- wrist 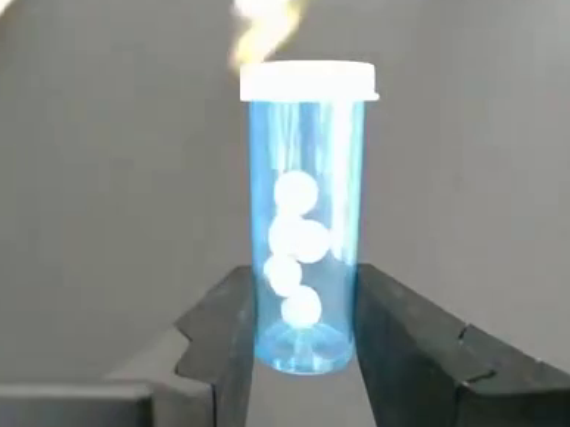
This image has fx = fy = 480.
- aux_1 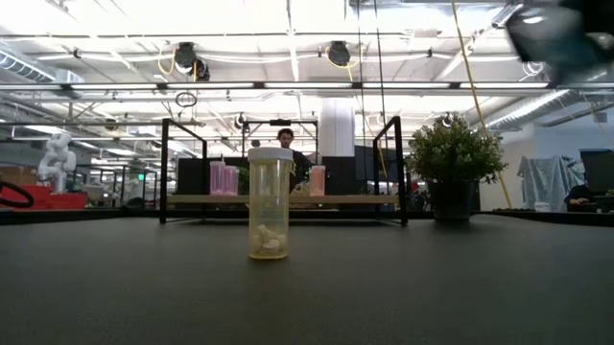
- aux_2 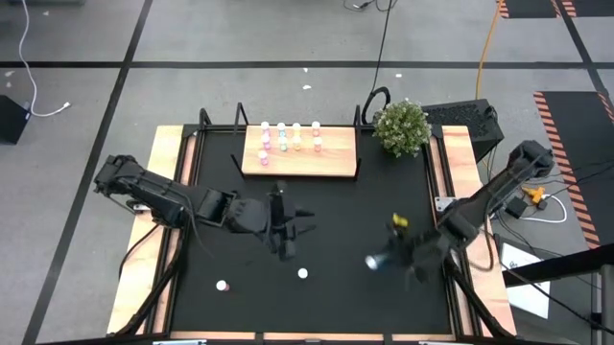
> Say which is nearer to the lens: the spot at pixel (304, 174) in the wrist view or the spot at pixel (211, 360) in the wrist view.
The spot at pixel (211, 360) in the wrist view
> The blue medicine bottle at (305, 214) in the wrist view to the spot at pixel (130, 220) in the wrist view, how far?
16.4 centimetres
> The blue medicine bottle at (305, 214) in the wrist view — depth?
9.6 centimetres
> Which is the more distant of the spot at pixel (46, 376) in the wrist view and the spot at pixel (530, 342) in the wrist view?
The spot at pixel (530, 342) in the wrist view
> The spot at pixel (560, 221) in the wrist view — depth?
30.7 centimetres
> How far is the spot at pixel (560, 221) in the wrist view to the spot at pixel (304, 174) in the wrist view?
27.1 centimetres
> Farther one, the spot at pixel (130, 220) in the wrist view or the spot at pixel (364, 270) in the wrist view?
The spot at pixel (130, 220) in the wrist view
